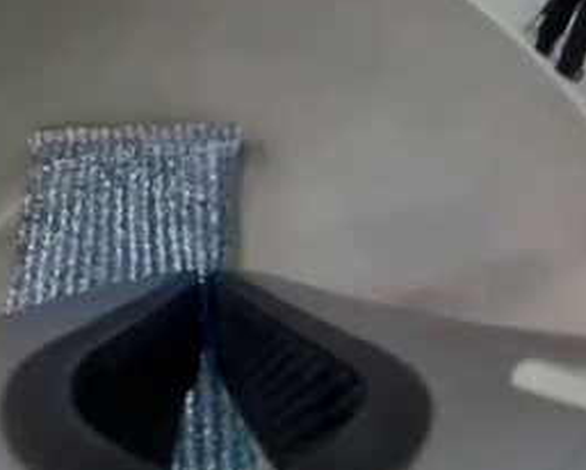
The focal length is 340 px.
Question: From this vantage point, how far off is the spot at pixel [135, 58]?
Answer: Roughly 11.8 cm.

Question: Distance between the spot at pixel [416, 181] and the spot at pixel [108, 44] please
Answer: Roughly 13.8 cm.

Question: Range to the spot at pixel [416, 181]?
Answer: Roughly 13.9 cm.

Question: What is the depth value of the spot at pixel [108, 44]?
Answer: Roughly 11.0 cm.

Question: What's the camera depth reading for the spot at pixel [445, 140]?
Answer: Roughly 12.8 cm.

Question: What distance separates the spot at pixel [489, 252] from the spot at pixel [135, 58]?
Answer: Roughly 15.9 cm.

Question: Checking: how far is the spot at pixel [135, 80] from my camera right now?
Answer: Roughly 12.4 cm.

